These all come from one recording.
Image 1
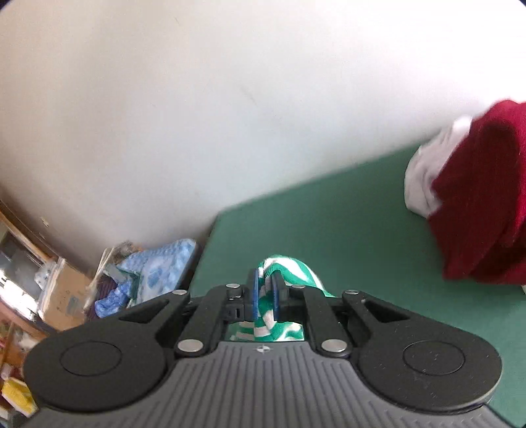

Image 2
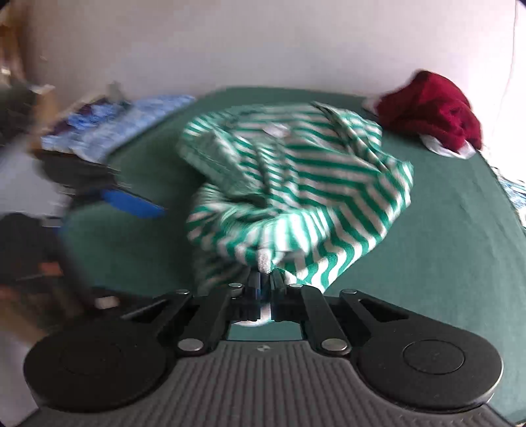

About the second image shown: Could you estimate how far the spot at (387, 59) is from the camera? 52.8 centimeters, roughly.
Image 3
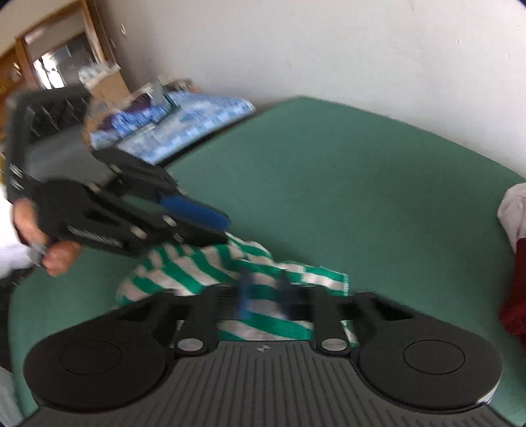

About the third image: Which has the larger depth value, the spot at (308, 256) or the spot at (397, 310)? Probably the spot at (308, 256).
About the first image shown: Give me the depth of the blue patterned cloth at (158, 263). The depth is 68.8 centimeters.
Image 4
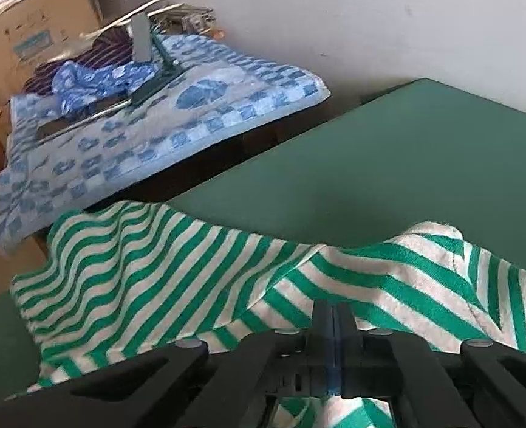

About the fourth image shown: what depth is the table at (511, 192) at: 28.1 centimeters or so.
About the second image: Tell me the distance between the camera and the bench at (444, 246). That's 23.5 centimeters.
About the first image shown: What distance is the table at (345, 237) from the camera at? Estimated at 33.9 centimeters.
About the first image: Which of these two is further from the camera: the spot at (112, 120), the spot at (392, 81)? It would be the spot at (112, 120).
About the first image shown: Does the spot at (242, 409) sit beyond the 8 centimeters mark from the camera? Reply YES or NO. NO
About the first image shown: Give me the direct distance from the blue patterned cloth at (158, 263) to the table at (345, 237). Estimated: 57.8 centimeters.
